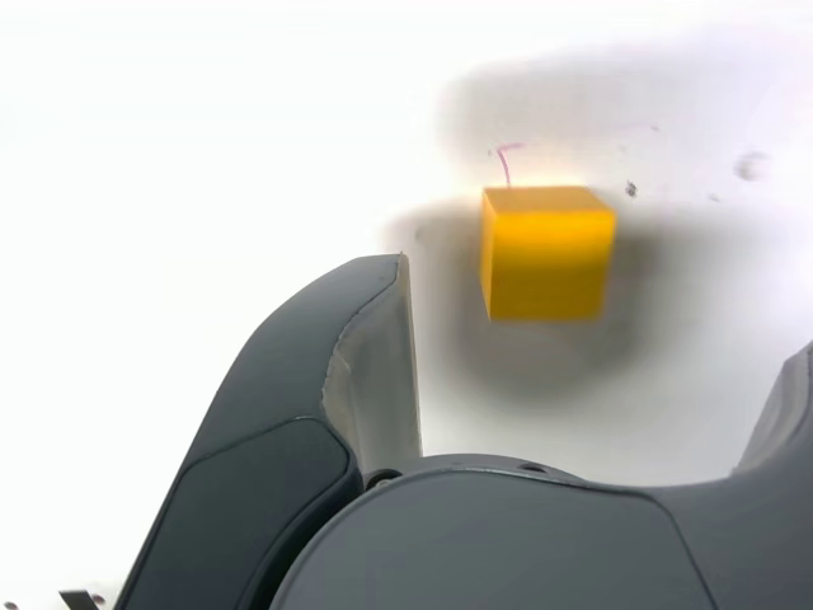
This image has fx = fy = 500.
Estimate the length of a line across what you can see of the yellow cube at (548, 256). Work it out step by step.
True size ≈ 5.1 cm
Edges: (548, 187), (548, 319)
Size in pixels = 319 - 187 = 132 px
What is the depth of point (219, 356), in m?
0.238
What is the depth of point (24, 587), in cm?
32.5
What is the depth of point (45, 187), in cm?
20.7
